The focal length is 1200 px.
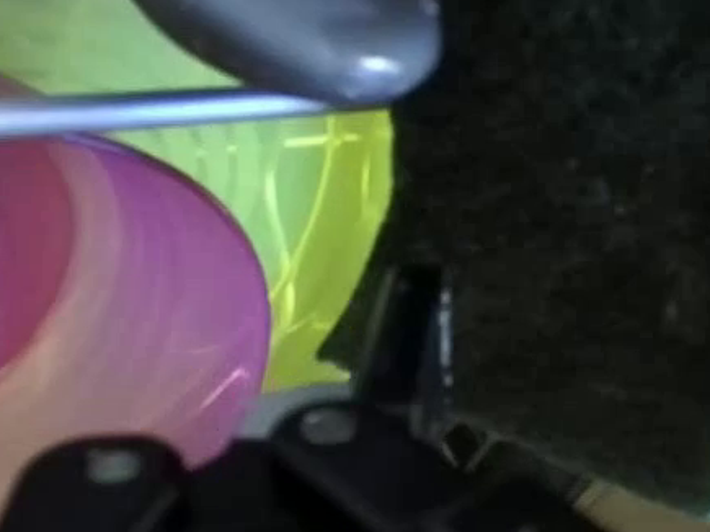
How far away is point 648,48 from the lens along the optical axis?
0.150 metres

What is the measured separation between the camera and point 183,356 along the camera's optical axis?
252mm

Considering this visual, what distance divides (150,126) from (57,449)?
0.059m

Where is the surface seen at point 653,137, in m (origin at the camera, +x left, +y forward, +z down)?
(-0.040, 0.157, -0.017)

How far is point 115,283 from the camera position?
10.08 inches

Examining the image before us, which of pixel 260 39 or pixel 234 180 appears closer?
pixel 260 39

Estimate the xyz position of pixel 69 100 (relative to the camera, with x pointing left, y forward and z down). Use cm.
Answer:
(3.5, 15.7, -2.1)

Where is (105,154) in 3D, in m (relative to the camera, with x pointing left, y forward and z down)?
(0.045, 0.227, -0.021)

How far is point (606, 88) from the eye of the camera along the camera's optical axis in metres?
0.156

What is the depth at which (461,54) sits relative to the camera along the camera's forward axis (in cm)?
16.4

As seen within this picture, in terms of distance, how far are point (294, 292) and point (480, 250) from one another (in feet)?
0.426

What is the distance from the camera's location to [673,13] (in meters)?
0.146

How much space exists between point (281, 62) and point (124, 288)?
12.7 centimetres

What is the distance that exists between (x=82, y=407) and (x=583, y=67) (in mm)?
153

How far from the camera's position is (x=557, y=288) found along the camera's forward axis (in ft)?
0.580

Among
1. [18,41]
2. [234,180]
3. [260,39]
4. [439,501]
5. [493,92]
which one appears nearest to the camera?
[439,501]

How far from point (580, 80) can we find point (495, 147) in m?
0.017

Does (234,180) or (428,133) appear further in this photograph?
(234,180)

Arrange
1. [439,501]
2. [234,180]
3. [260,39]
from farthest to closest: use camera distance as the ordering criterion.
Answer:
[234,180]
[260,39]
[439,501]

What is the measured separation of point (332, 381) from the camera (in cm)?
30.3

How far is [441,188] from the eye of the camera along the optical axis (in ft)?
0.582

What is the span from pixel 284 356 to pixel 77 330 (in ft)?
0.193
